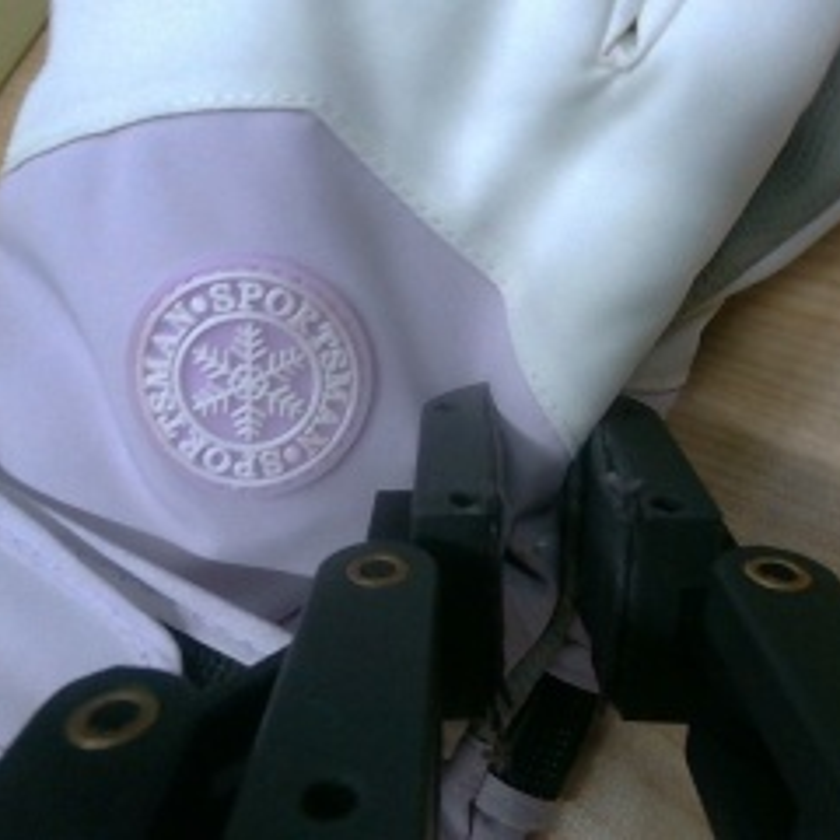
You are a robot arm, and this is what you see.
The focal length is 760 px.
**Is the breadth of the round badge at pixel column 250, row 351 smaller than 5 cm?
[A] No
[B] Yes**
B

